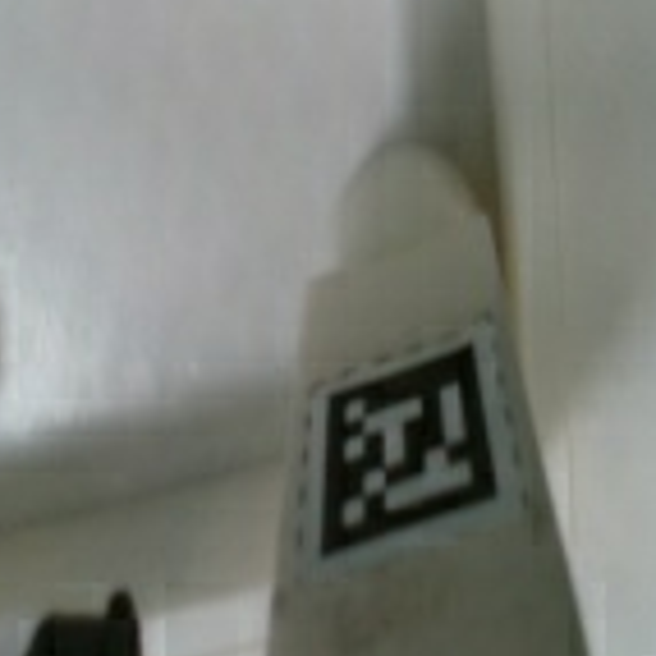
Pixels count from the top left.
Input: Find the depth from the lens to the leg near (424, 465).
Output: approximately 0.084 m
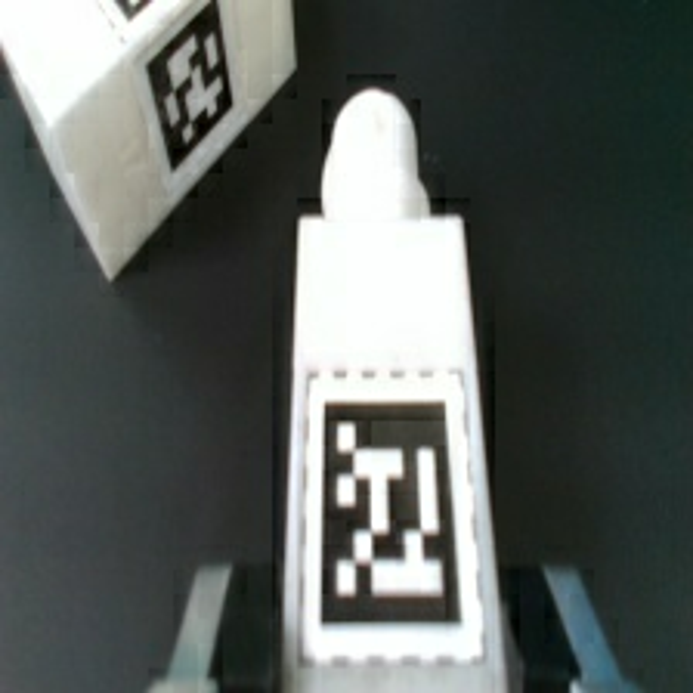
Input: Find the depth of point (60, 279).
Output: approximately 0.128 m
